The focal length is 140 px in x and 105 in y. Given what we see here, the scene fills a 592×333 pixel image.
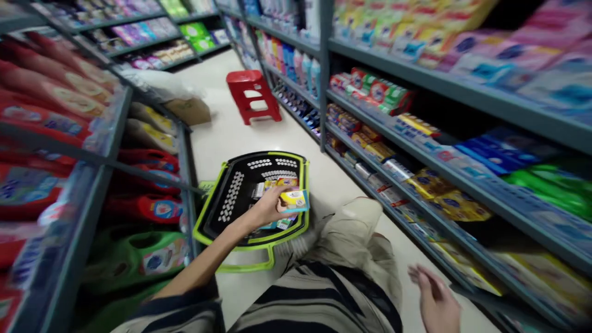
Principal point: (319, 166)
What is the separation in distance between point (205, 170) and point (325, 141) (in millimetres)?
1215

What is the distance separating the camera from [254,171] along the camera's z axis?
0.78m

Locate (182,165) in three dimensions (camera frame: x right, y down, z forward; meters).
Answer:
(-0.887, -0.011, 0.936)

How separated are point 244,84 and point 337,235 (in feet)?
4.77

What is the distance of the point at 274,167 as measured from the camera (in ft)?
2.65

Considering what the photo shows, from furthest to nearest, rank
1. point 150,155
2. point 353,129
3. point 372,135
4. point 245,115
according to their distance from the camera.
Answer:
point 245,115 → point 150,155 → point 353,129 → point 372,135

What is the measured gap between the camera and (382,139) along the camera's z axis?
0.63m

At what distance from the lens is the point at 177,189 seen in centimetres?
78.0

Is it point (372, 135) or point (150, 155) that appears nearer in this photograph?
point (372, 135)

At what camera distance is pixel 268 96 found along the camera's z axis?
1245 mm

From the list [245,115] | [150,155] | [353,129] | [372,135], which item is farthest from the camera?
[245,115]

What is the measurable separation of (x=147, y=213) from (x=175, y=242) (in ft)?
0.68

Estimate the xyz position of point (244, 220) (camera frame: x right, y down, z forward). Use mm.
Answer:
(-170, 160, 327)

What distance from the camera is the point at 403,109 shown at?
463mm

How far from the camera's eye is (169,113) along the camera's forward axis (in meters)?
1.20

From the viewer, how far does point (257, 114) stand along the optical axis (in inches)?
53.44

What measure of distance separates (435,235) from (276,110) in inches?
62.52

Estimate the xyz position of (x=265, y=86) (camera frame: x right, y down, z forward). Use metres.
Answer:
(-0.464, -0.908, 1.234)

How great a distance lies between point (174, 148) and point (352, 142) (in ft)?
3.85

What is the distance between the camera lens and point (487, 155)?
1.050 feet

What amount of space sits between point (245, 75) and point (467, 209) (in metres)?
1.63

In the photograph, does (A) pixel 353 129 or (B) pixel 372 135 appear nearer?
(B) pixel 372 135
